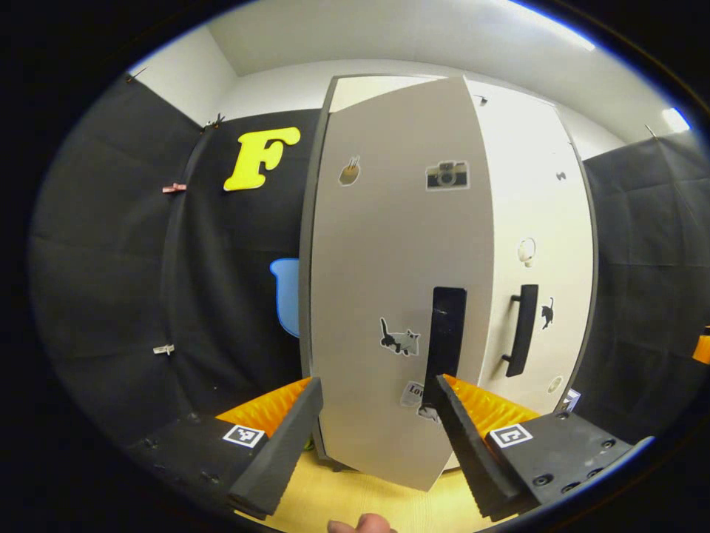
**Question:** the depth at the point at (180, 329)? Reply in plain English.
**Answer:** Approximately 737 mm.

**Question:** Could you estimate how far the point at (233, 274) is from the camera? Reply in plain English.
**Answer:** The point at (233, 274) sits about 799 mm away.

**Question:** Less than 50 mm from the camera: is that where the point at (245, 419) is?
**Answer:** No.

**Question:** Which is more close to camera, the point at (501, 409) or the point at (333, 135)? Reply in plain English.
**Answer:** The point at (501, 409), I think.

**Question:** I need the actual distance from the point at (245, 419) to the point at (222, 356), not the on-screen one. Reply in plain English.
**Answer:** It comes to 906 mm.

